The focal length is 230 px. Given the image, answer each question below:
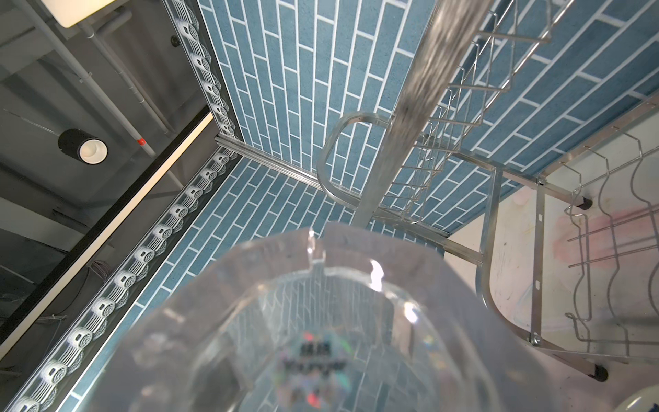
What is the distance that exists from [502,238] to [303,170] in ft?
2.147

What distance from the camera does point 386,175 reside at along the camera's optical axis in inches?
5.27

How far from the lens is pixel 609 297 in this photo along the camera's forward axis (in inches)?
11.44

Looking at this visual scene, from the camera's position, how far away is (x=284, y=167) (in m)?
0.895

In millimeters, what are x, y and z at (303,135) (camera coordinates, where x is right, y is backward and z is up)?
(-101, -740, 239)

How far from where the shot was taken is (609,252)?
312 mm

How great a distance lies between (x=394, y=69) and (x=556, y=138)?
0.345 m

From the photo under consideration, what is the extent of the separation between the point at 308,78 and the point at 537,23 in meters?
0.431

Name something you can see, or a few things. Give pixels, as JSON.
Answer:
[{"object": "tumbler", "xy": [321, 321]}]

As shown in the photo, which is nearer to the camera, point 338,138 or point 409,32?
point 409,32

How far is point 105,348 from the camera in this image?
0.612 metres

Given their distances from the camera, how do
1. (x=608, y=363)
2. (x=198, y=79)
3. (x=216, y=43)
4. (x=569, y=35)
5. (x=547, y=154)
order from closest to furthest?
(x=608, y=363)
(x=569, y=35)
(x=547, y=154)
(x=216, y=43)
(x=198, y=79)

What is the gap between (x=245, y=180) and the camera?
2.871 ft

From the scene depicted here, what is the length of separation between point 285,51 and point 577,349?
71.2 centimetres

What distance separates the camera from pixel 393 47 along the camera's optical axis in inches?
17.44

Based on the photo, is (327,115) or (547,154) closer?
(547,154)

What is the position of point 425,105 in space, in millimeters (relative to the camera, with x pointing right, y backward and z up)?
(36, -91, 41)

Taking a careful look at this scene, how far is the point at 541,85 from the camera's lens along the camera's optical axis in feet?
1.313
